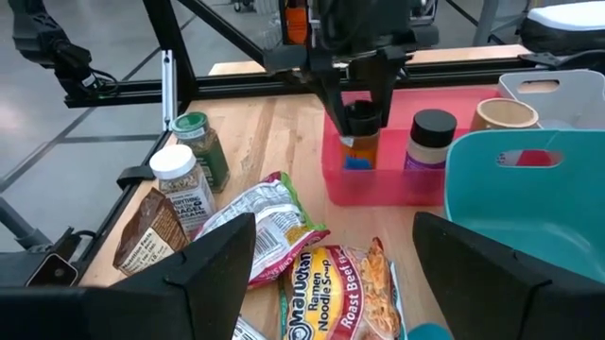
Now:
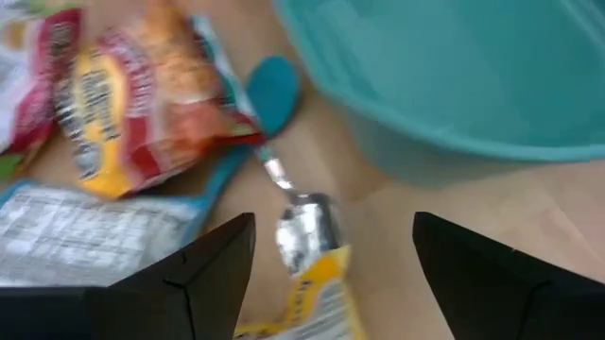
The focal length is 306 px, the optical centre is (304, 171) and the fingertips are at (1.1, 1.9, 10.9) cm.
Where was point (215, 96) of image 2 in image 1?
[395, 337]
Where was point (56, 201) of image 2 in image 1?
out of view
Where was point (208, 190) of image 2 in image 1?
out of view
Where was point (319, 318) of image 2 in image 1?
out of view
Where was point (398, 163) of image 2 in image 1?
out of view
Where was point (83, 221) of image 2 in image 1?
out of view
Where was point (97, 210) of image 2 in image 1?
out of view
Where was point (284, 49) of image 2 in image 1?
[435, 316]
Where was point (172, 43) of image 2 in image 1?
[384, 291]
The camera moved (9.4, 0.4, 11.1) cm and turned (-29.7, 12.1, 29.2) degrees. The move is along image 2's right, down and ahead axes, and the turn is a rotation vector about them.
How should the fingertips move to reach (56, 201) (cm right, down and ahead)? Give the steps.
Same point in image 1: out of view, so can't triangulate
Depth by eye ≈ 17.9 cm
Right of the camera ≈ -14.7 cm
Down from the camera ≈ 1.8 cm
Offset = (right, down, depth) - fingertips = (-14.7, 1.8, 17.9) - (1.1, 1.9, 10.9) = (-15.8, -0.1, 7.0) cm
Between the fingers? no
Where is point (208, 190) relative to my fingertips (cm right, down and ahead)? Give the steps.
Same point in image 1: out of view, so can't triangulate
Depth by eye ≈ 17.7 cm
Right of the camera = (x - centre x) * depth / focal length = (208 - 304) * 17.7 / 306 = -5.6 cm
Down from the camera = (y - centre y) * depth / focal length = (190 - 171) * 17.7 / 306 = 1.1 cm
Offset = (right, down, depth) - fingertips = (-5.6, 1.1, 17.7) - (1.1, 1.9, 10.9) = (-6.7, -0.8, 6.8) cm
Between the fingers? no
